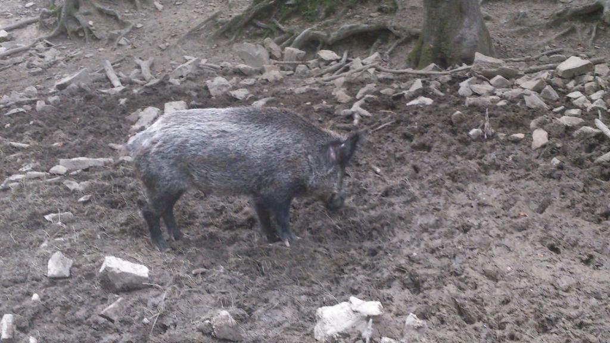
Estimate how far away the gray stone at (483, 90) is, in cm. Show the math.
Opposite edges: (470, 88), (494, 89)
True size ≈ 26.1 cm
Size in the image = √((494 − 470)² + (89 − 88)²) = 24 px
Focal length ≈ 640 px
Distance = focal length × true size ÷ size in the image = 640 × 26.1 ÷ 24 = 696.0 cm
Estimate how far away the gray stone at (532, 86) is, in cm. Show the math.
Opposite edges: (519, 86), (546, 84)
True size ≈ 28.0 cm
Size in the image = √((546 − 519)² + (86 − 84)²) = 27 px
Distance = focal length × true size ÷ size in the image = 640 × 28.0 ÷ 27 = 663.7 cm
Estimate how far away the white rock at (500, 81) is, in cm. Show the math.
Opposite edges: (492, 77), (508, 87)
True size ≈ 20.4 cm
Size in the image = √((508 − 492)² + (87 − 77)²) = 19 px
Distance = focal length × true size ÷ size in the image = 640 × 20.4 ÷ 19 = 687.2 cm
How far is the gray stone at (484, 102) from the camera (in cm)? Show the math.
Opposite edges: (464, 102), (499, 100)
True size ≈ 36.1 cm
Size in the image = √((499 − 464)² + (102 − 100)²) = 35 px
Distance = focal length × true size ÷ size in the image = 640 × 36.1 ÷ 35 = 660.1 cm
